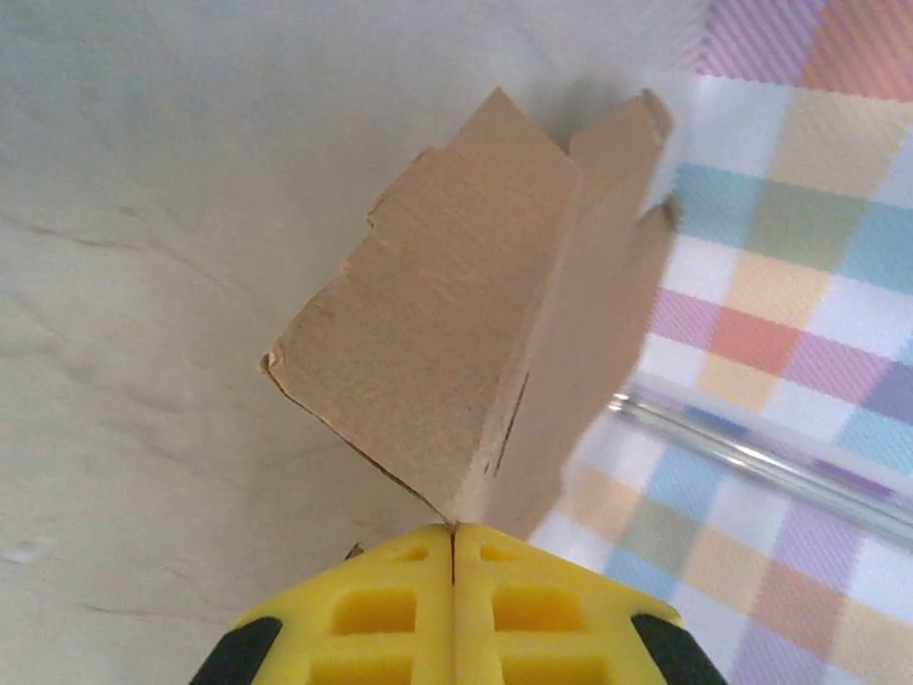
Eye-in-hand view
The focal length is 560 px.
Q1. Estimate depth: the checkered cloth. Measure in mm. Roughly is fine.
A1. 601

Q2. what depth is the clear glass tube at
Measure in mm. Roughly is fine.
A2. 726

